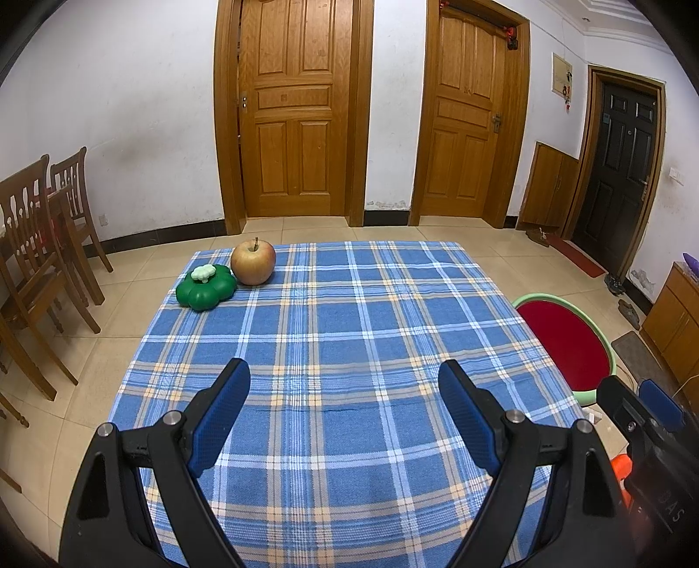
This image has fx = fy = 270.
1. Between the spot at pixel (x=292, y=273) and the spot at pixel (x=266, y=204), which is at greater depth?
The spot at pixel (x=266, y=204).
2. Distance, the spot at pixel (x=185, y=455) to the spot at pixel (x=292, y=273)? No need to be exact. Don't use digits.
Three hundred seventy-four millimetres.
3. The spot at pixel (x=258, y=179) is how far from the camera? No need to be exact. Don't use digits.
One thousand eight hundred thirty-one millimetres.
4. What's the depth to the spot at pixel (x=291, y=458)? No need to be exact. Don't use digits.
One hundred ninety-one millimetres.
